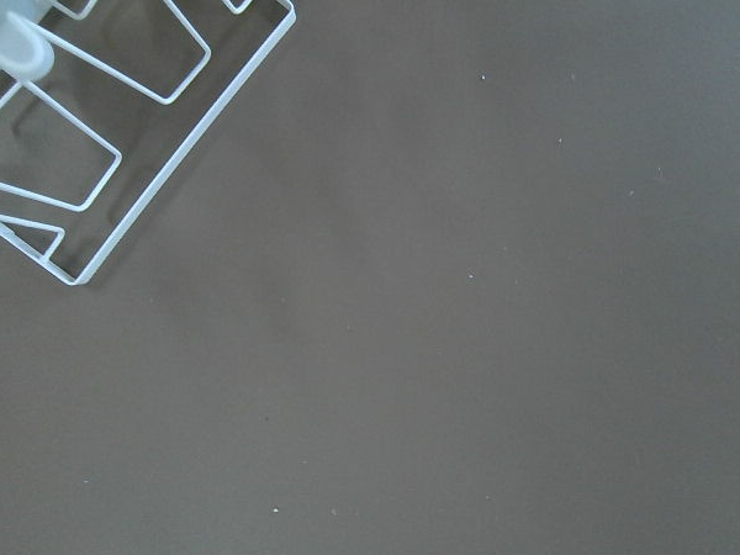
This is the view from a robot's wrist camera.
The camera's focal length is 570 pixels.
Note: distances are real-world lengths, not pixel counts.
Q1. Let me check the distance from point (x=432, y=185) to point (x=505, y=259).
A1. 0.069 m

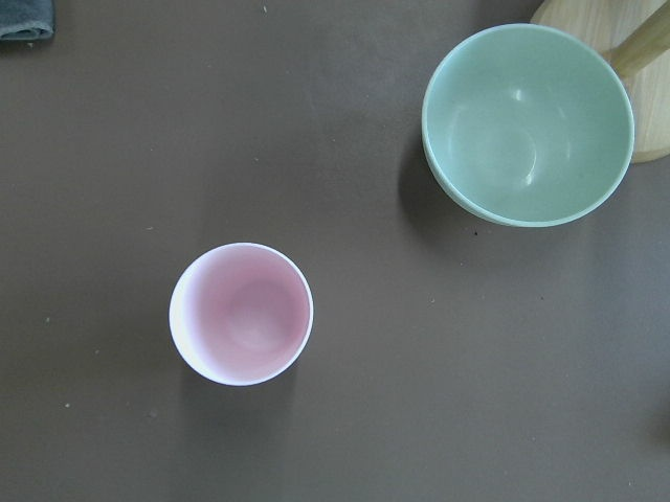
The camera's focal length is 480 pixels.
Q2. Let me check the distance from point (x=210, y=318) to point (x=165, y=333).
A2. 0.046 m

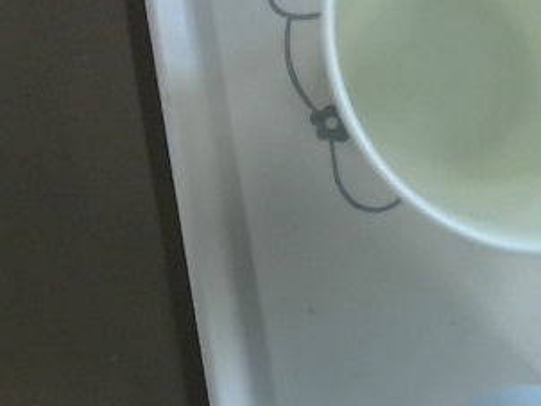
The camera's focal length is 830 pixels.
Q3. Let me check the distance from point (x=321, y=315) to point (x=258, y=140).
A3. 0.047 m

